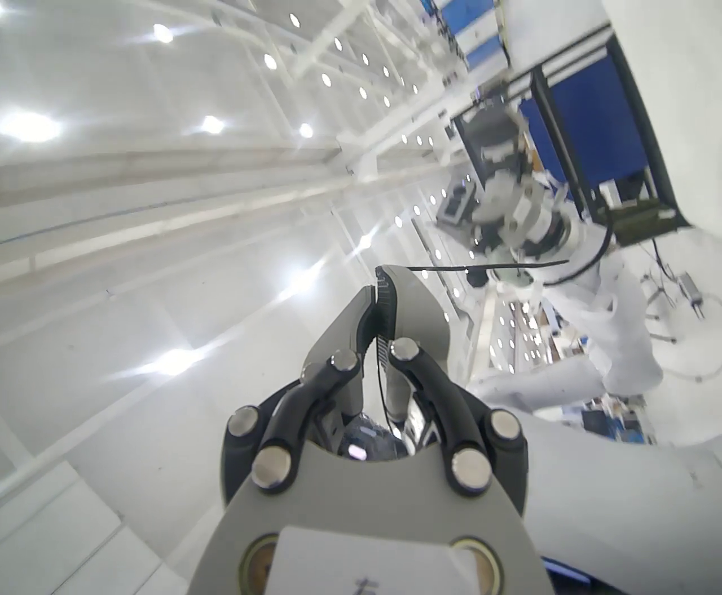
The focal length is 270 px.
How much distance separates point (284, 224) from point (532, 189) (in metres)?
4.455

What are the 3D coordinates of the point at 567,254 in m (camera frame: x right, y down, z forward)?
(0.224, -0.032, 0.304)

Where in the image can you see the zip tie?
[440,269]

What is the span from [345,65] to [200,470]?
6.780 metres

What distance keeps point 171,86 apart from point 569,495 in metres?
4.505

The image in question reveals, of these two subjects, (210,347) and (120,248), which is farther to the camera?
(210,347)

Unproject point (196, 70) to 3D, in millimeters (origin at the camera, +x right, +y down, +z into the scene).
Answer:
(-2162, -2642, 3142)

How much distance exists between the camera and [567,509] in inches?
13.36

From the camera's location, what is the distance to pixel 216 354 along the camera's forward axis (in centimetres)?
350.4

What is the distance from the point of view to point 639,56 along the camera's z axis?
17.85 inches

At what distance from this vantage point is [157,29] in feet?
8.942

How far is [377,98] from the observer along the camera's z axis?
5713mm

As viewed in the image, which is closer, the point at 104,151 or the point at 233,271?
the point at 104,151

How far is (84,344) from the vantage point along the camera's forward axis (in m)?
2.619

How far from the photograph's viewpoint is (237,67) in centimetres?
352.4

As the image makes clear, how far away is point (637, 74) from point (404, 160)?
22.000 ft

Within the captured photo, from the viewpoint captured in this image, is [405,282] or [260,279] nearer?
[405,282]

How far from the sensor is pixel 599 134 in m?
1.274
